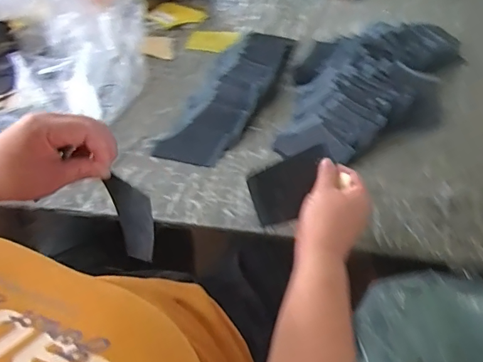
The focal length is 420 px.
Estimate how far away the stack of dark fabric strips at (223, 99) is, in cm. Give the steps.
Edges: (274, 35), (182, 162)
True size ≈ 26.1 cm
Size in the image = sqrt((274 - 182)^2 + (162 - 35)^2) = 157 px
Distance = focal length * true size / size in the image = 420 * 26.1 / 157 = 69.8 cm
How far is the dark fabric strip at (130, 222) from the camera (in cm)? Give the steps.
Edges: (113, 172), (144, 261)
True size ≈ 8.5 cm
Size in the image = sqrt((144 - 113)^2 + (261 - 172)^2) = 94 px
Distance = focal length * true size / size in the image = 420 * 8.5 / 94 = 38.0 cm
